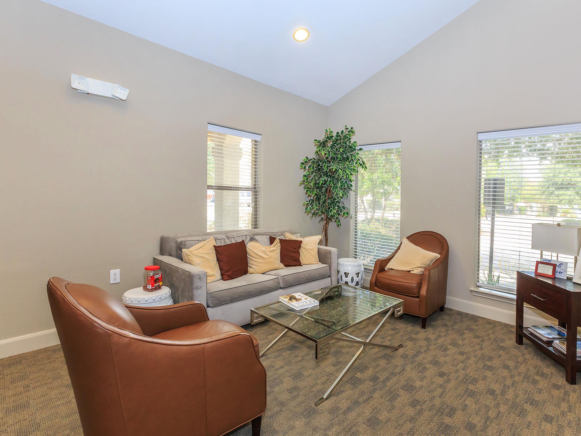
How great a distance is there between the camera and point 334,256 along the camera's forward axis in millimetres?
3993

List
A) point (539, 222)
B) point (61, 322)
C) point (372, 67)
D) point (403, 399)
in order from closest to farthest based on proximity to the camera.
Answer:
point (61, 322) < point (403, 399) < point (539, 222) < point (372, 67)

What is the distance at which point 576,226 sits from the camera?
2.85 meters

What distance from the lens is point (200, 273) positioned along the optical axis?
278 centimetres

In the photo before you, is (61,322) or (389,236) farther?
(389,236)

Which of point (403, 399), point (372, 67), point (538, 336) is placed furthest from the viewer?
point (372, 67)

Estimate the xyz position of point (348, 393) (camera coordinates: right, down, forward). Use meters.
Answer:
(0.40, 1.20, 2.12)

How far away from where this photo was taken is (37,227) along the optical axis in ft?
8.88

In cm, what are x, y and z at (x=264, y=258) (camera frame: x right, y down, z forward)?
(-30, 47, 357)

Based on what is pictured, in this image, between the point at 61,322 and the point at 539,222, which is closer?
the point at 61,322

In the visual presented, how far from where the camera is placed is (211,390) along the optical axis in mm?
1439

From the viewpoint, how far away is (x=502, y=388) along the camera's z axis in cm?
216

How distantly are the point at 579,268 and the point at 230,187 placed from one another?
3609mm

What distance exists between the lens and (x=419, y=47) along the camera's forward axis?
4.04 metres

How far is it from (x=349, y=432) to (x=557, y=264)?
7.58 ft

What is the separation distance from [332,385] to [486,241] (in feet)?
8.77

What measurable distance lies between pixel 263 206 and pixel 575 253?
3.34m

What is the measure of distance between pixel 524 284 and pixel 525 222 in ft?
2.91

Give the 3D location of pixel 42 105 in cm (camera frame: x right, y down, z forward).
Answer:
(-210, -95, 269)

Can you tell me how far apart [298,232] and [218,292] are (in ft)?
6.71

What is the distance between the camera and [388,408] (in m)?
1.95

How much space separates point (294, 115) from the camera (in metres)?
4.70

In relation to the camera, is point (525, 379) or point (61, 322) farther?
point (525, 379)
